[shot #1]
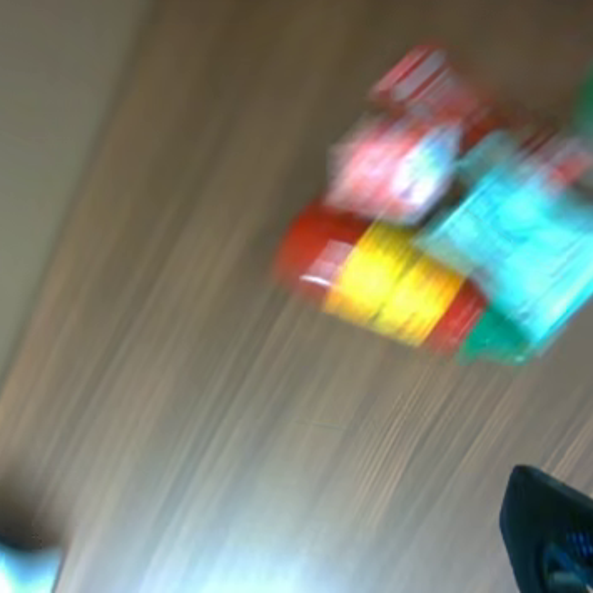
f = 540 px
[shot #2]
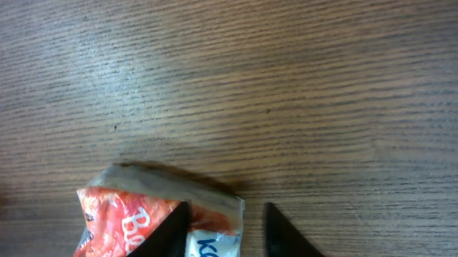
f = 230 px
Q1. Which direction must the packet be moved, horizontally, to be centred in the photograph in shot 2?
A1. right

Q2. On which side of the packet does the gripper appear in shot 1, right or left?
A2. left

